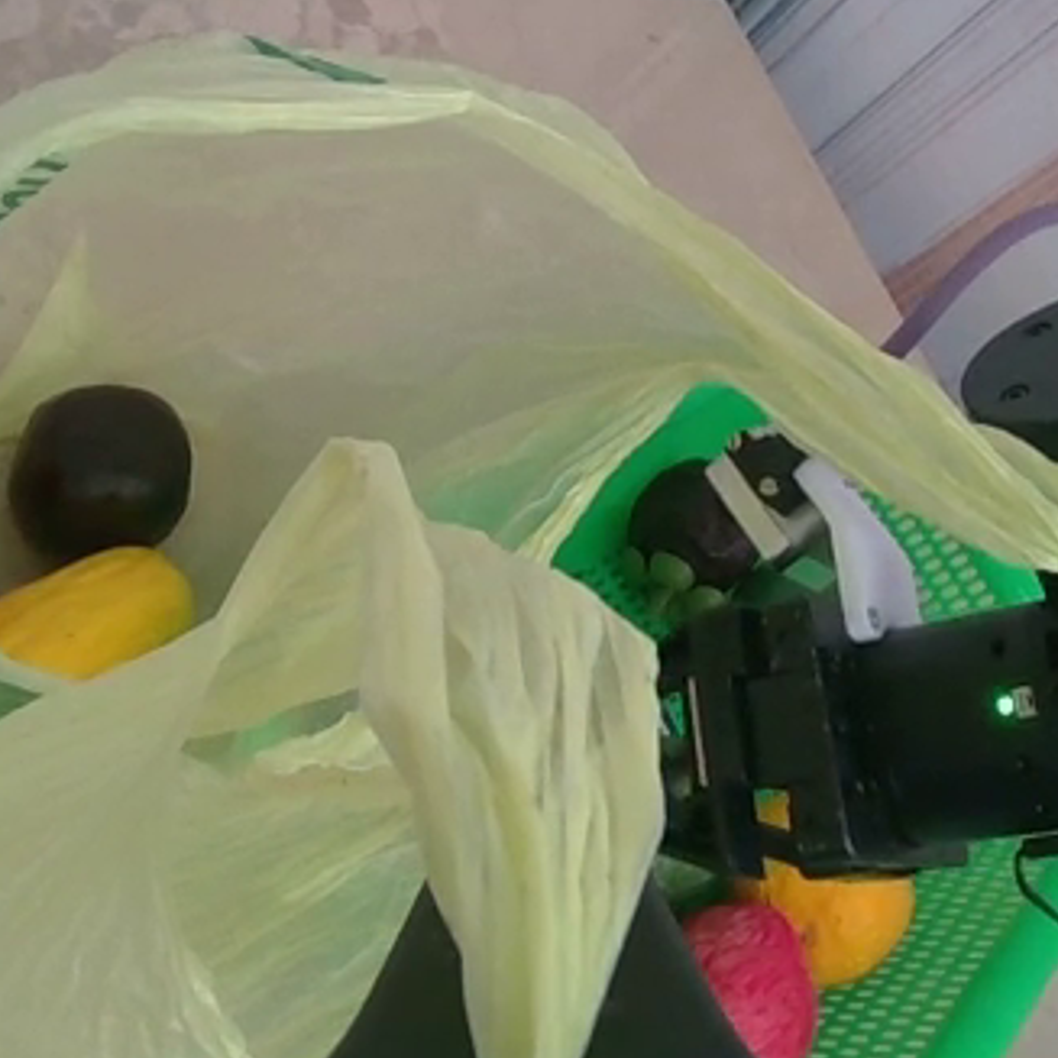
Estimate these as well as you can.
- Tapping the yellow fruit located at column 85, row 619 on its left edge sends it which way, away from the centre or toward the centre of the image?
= toward the centre
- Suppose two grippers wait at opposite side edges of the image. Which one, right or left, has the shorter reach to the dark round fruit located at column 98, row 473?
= left
